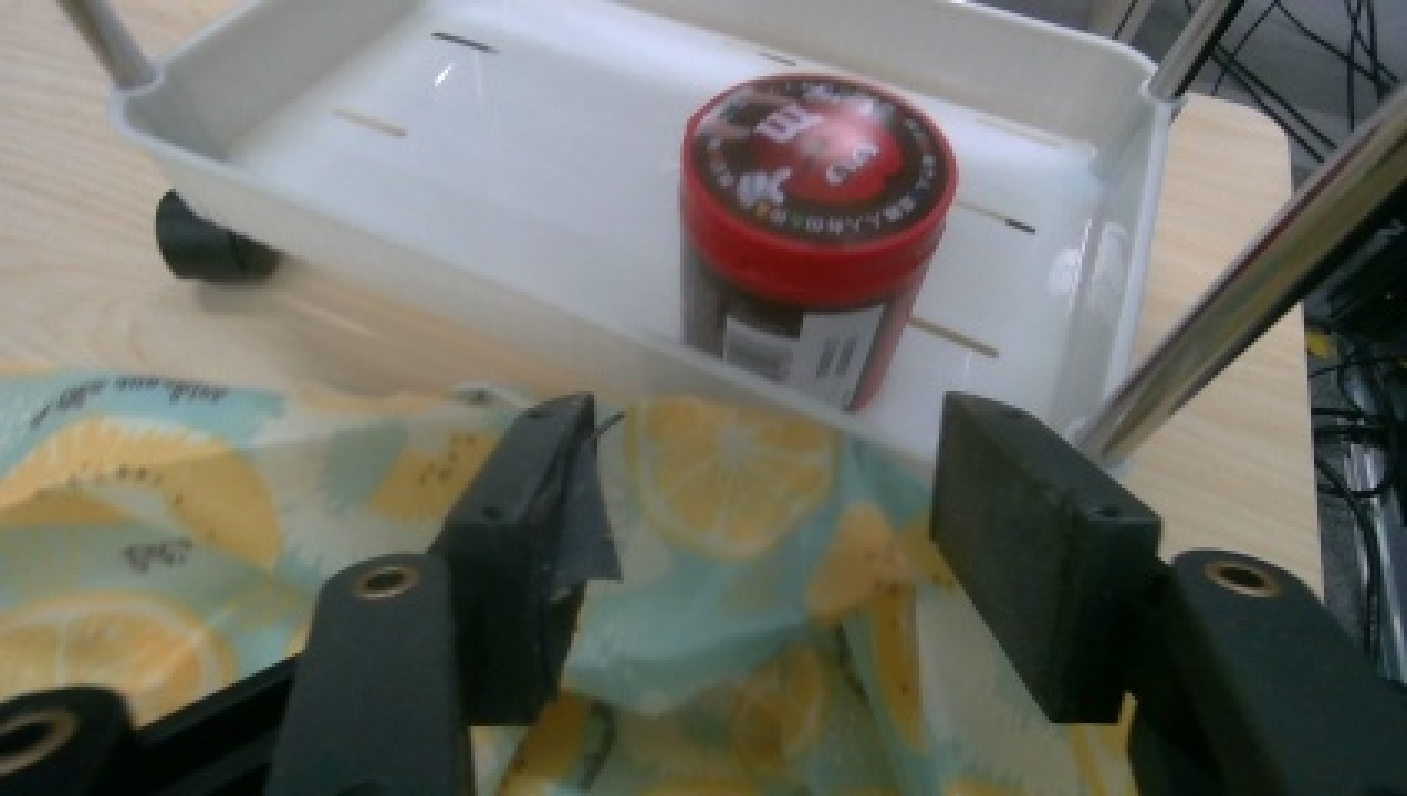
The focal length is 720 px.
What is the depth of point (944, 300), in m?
0.249
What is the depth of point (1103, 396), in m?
0.185
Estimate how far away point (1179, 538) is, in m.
0.241
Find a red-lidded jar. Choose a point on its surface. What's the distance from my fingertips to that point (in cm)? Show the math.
Where the fingertips would meet: pixel (759, 439), depth ≈ 11.2 cm
Red-lidded jar: pixel (817, 187), depth ≈ 16.1 cm
Ahead = object depth − fingertip depth = 16.1 − 11.2 = 4.9 cm
Right of the fingertips ≈ 1.7 cm
Down from the fingertips ≈ -5.3 cm
Distance = √(ahead² + right² + down²) = √(4.9² + 1.7² + (-5.3)²) = 7.4 cm
